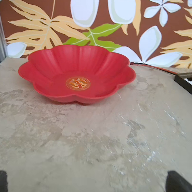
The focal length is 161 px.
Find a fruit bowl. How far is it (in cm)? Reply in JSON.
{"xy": [76, 77], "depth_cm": 42.1}
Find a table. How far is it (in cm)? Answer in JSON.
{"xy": [81, 141], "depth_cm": 25.7}
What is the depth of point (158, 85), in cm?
40.8
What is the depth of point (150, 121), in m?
0.300
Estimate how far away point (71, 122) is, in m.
0.292
